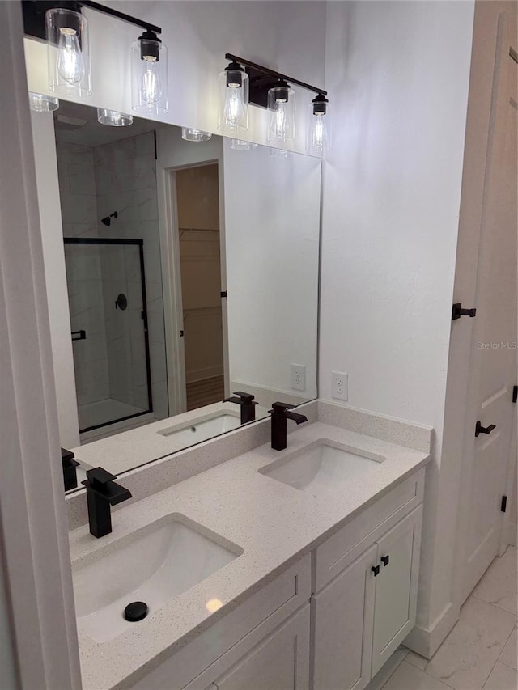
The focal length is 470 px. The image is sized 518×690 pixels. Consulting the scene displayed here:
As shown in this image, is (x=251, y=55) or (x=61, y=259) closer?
(x=61, y=259)

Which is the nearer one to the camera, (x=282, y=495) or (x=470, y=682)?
(x=282, y=495)

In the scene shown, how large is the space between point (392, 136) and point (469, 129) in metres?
0.26

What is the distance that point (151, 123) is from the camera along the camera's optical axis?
4.53 ft

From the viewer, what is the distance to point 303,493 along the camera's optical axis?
4.87ft

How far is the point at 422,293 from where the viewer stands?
171 centimetres

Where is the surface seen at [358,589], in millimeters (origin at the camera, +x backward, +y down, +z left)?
(-1516, 781, -317)

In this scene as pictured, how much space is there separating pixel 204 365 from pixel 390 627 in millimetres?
1183

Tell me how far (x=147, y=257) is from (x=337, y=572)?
1104 mm

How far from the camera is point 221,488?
1.49 m

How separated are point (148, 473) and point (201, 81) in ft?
4.01

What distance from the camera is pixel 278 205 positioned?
1.92 m

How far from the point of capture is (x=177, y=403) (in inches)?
62.5

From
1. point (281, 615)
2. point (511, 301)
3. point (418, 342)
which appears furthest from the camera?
point (511, 301)

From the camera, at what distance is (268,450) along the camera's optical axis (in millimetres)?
1796

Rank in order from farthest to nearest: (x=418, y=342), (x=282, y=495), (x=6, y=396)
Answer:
(x=418, y=342)
(x=282, y=495)
(x=6, y=396)

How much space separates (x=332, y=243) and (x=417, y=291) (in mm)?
420

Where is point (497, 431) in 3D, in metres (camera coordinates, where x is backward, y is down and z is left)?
(-2.25, 0.41, -1.13)

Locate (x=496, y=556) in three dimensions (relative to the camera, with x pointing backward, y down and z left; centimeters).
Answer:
(-255, 114, -128)

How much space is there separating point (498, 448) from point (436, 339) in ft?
3.19

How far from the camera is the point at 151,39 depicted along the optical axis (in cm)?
127

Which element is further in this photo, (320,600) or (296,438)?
(296,438)

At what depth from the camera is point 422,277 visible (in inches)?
66.8
